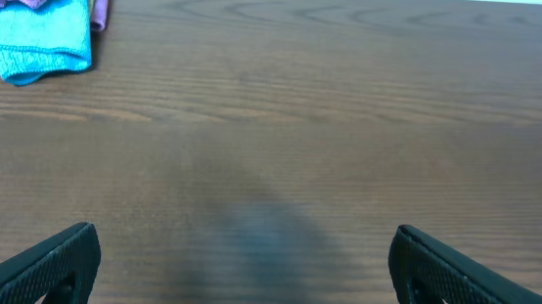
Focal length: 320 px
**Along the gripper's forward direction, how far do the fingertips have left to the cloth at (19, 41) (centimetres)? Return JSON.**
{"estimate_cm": 25.7}

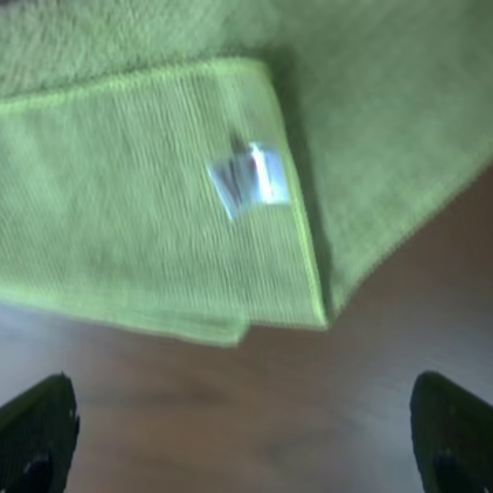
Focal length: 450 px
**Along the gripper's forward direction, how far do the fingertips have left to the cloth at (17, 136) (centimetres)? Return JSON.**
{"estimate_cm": 9.7}

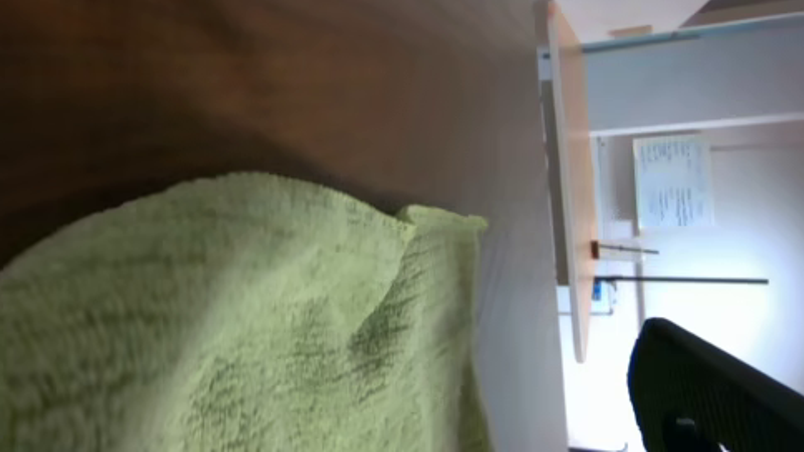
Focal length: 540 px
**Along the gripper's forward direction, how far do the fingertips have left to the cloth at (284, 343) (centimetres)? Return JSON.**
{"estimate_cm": 3.6}

